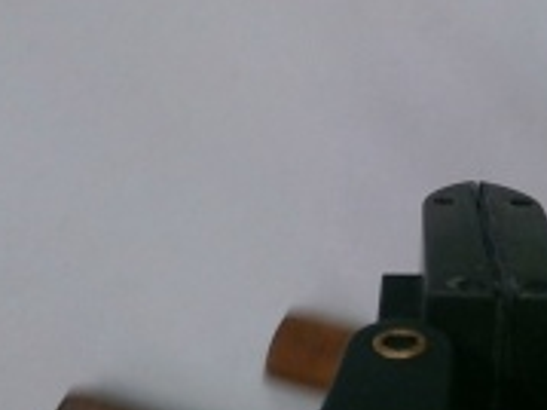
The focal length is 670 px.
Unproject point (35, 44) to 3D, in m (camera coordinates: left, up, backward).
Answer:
(0.072, 0.050, -0.222)

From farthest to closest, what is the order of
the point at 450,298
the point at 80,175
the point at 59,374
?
the point at 80,175, the point at 59,374, the point at 450,298

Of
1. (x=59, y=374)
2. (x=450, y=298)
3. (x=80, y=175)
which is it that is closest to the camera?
(x=450, y=298)

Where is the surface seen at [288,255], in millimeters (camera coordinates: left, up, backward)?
(-5, -12, -167)

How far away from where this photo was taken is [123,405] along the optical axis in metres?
0.161

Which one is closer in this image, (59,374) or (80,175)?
(59,374)

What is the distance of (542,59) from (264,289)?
0.315 ft

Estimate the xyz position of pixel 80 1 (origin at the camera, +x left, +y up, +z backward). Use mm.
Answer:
(60, 65, -226)

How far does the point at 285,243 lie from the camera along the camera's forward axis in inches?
6.63

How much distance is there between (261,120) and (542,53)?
0.080 meters

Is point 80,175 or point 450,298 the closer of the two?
point 450,298

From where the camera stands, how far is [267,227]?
0.172 meters

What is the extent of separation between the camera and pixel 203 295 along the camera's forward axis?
0.168 m

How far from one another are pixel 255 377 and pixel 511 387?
90 mm

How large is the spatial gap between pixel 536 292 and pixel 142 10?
177mm

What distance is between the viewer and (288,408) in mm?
150

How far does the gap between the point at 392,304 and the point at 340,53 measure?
12.0cm

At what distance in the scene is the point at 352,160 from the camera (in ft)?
0.570

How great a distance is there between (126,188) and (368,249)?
6.8cm

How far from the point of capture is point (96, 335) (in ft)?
0.561

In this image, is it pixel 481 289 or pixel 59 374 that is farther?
pixel 59 374

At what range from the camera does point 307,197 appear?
0.172 m

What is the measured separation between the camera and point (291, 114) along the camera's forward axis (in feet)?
0.607
